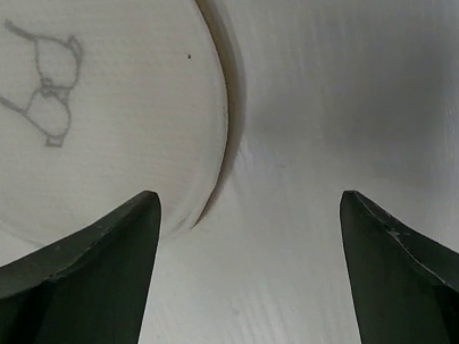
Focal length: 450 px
Q: Measured only along the gripper's pointing direction, how far away from the fingertips is the lid near [56, 65]? (in millimeters) A rough figure will do. Spell it out.
A: sixty-five millimetres
Q: Find the left/right offset of the lid near [56, 65] relative to the tips of the gripper. (in millimeters) A rough figure will do. Spell it out.
A: left eighty-three millimetres
